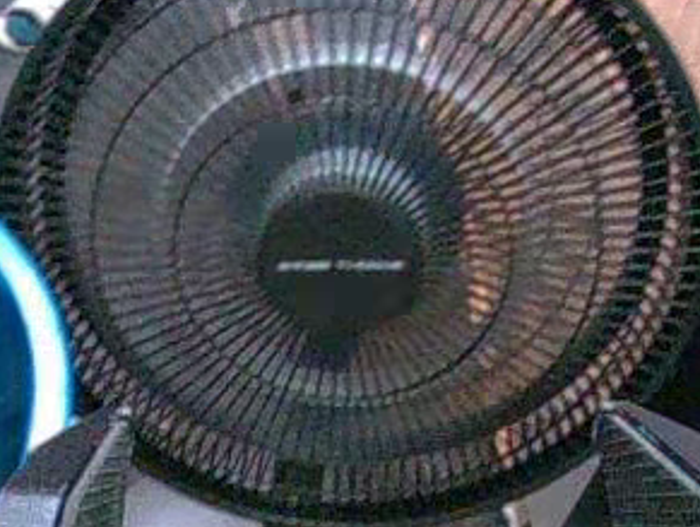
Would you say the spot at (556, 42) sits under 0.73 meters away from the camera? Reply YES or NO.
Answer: YES
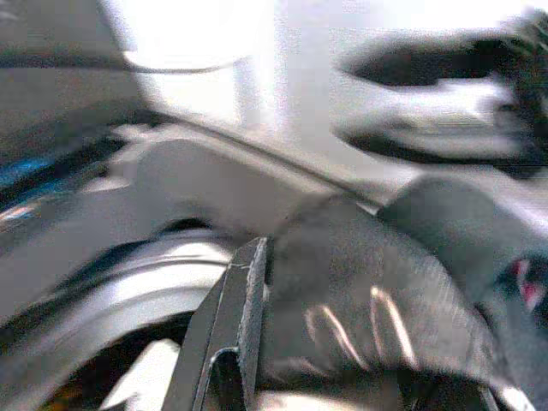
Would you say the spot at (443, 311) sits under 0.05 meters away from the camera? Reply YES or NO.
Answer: NO
